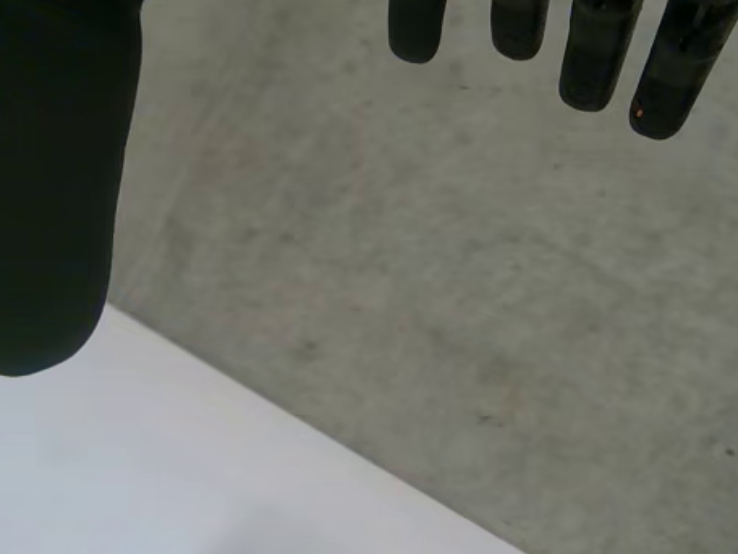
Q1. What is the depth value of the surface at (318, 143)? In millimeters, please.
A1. 662 millimeters

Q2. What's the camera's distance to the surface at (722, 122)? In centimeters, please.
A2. 59.6 centimeters

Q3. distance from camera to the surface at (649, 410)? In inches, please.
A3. 25.4 inches

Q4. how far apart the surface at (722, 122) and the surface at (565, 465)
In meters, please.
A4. 0.379 meters

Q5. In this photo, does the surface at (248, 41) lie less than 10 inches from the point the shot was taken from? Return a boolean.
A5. False

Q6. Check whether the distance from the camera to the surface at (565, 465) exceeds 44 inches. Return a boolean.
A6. False

